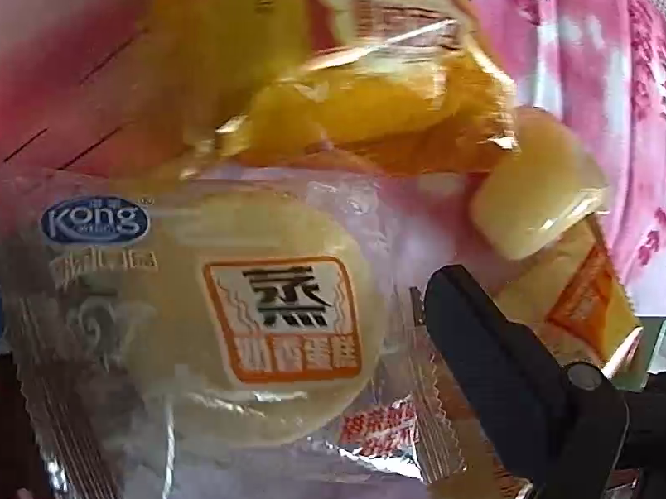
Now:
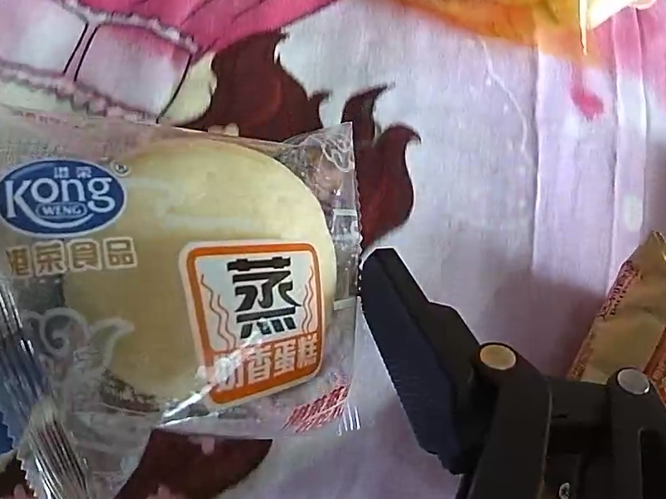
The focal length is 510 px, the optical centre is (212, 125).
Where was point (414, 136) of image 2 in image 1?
hidden
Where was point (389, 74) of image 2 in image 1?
hidden
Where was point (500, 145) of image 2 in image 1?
hidden
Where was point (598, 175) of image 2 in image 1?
hidden
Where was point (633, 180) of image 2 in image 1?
hidden
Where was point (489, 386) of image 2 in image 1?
on the gripper
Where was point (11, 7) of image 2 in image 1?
out of view
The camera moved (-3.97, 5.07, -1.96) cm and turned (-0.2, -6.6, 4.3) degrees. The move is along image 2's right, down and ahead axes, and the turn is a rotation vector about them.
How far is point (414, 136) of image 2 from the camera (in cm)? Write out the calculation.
Same point in image 1: hidden, so can't triangulate
Depth by eye ≈ 13.9 cm
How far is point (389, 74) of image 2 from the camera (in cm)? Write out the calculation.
Same point in image 1: hidden, so can't triangulate
Depth by eye ≈ 14.3 cm
